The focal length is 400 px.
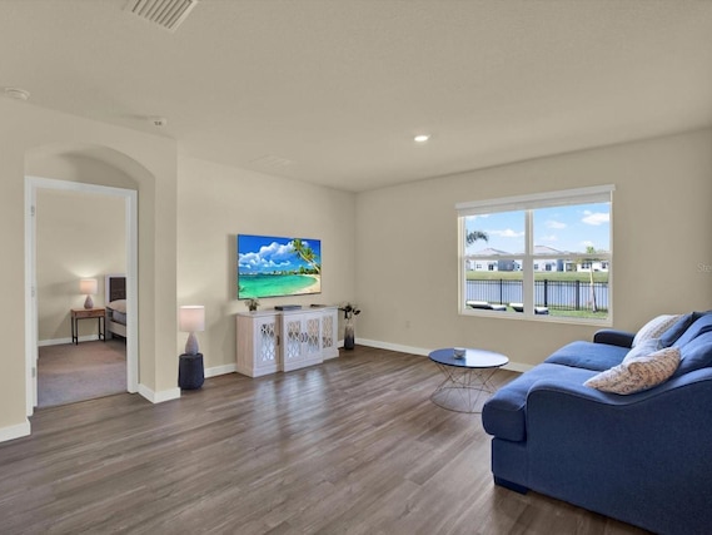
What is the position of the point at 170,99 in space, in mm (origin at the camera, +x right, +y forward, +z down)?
(-1404, 2994, -1270)

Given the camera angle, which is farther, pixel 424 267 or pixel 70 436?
pixel 424 267

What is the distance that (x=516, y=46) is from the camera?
2369 millimetres

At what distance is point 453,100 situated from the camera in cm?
311

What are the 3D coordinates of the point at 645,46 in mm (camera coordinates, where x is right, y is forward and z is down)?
(1689, 2396, -1288)

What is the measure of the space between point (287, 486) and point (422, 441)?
3.59 feet

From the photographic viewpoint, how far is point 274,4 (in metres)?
1.96

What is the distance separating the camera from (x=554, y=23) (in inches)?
84.8

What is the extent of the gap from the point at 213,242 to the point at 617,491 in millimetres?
4376

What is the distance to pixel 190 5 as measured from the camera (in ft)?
6.35

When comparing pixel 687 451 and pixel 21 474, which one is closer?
pixel 687 451

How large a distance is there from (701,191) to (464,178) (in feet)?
7.95

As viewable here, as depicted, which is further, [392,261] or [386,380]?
[392,261]

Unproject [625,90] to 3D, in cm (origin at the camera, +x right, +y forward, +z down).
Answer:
(197, 300, -129)

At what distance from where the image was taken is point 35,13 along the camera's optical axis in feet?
6.53

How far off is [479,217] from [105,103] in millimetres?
4380

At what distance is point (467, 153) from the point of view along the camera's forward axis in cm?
452

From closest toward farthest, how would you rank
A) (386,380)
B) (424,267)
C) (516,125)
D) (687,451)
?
(687,451) → (516,125) → (386,380) → (424,267)

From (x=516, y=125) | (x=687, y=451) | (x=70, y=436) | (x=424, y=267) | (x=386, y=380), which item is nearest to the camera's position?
(x=687, y=451)

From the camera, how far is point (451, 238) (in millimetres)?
5597

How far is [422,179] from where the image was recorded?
19.2 feet

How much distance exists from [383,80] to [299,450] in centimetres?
265

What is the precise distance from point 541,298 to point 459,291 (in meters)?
1.03
